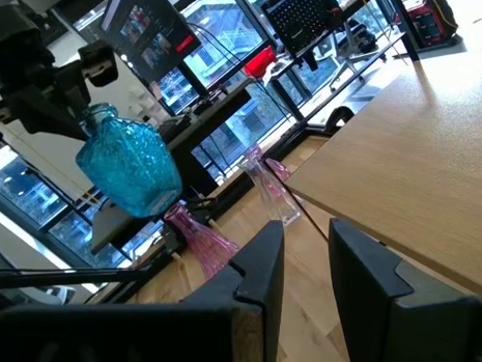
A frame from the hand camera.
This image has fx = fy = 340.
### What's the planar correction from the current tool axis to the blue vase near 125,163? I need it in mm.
It's 160mm left and 50mm down.

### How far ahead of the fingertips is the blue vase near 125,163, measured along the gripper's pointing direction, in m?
Around 0.221m forward.

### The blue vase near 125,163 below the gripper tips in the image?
No.

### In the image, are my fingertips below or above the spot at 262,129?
The fingertips appear below the spot at 262,129 in the image.

